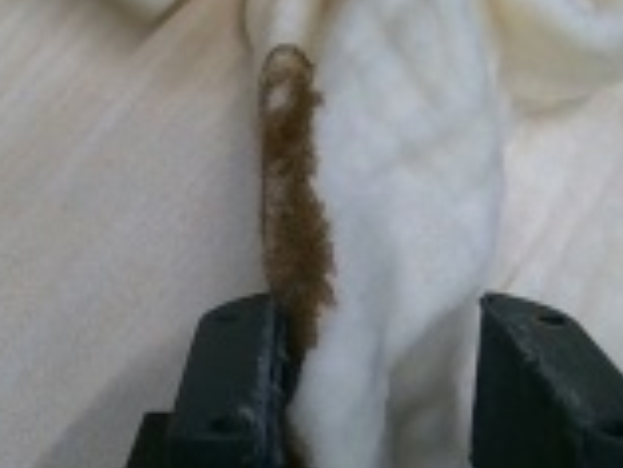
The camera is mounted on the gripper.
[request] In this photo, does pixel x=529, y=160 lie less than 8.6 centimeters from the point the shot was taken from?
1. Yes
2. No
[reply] 2. No
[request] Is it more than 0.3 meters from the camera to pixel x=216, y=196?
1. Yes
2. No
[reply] 2. No
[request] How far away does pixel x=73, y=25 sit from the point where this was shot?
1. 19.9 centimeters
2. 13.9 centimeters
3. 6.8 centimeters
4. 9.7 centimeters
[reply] 2. 13.9 centimeters
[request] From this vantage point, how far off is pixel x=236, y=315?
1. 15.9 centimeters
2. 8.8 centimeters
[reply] 2. 8.8 centimeters
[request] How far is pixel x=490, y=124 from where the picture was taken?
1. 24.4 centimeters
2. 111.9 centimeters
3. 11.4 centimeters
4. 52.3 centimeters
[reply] 3. 11.4 centimeters
